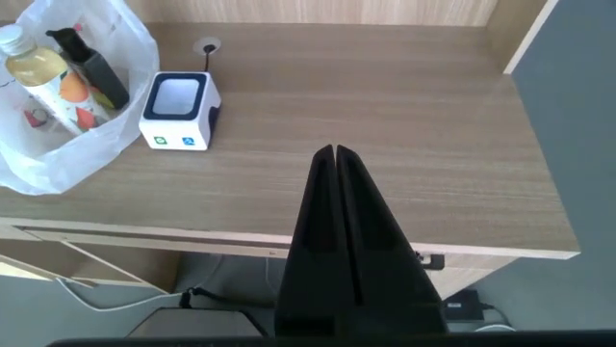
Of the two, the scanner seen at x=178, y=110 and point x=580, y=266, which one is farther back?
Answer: point x=580, y=266
